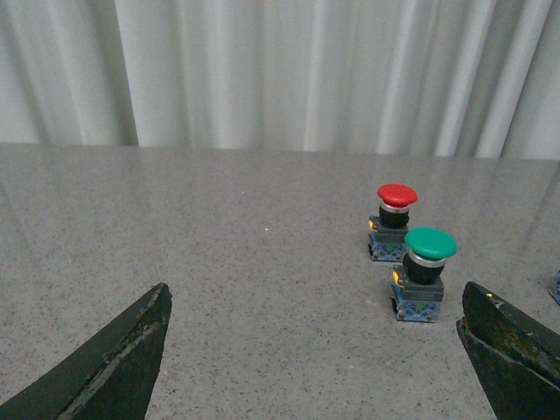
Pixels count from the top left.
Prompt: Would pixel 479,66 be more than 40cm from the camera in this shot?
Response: Yes

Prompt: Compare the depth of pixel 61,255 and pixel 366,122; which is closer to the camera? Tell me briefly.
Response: It's pixel 61,255.

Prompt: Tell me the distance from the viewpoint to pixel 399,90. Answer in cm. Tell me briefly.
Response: It's about 61.9cm away.

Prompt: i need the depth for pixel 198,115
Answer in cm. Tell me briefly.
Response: That's 67.9cm.

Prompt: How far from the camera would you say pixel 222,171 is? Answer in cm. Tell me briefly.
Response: Estimated at 58.5cm.

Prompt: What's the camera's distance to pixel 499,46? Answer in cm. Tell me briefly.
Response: Approximately 60.1cm.

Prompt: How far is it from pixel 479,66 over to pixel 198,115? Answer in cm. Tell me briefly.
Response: Around 52.3cm.

